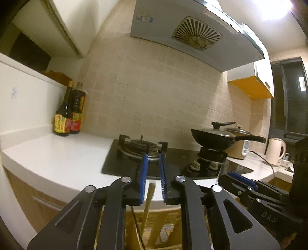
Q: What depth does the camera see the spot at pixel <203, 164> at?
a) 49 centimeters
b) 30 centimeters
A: a) 49 centimeters
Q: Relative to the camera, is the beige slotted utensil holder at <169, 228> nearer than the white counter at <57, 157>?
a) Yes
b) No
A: a) Yes
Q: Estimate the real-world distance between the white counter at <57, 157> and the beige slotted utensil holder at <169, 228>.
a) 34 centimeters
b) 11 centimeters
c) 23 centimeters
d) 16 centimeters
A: a) 34 centimeters
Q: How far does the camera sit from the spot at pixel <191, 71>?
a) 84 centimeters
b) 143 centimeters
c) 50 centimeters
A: a) 84 centimeters
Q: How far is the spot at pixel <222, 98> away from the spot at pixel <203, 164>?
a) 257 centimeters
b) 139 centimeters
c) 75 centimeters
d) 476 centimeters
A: c) 75 centimeters
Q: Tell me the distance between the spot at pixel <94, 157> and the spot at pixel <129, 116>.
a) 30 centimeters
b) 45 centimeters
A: b) 45 centimeters
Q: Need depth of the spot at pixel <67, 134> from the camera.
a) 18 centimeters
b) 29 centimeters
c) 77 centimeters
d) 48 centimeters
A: d) 48 centimeters
